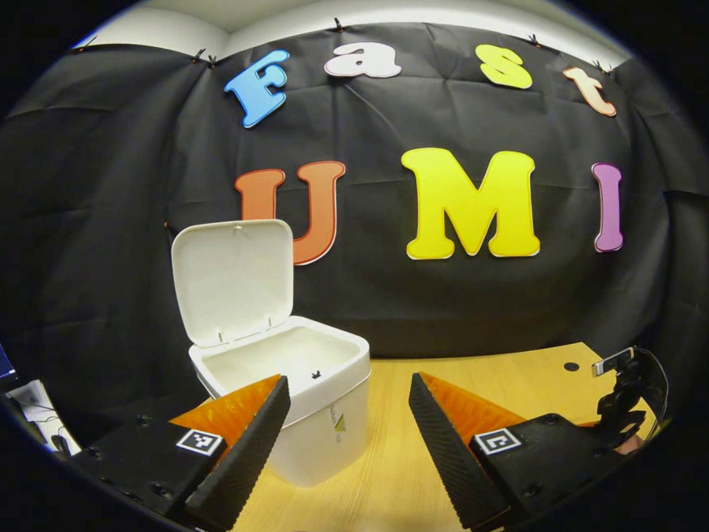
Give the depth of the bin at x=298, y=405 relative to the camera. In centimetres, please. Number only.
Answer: 21.8
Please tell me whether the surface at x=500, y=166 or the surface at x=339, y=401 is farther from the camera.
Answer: surface at x=500, y=166
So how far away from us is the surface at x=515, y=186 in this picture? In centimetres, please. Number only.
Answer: 51.7
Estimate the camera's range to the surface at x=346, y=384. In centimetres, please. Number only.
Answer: 27.2
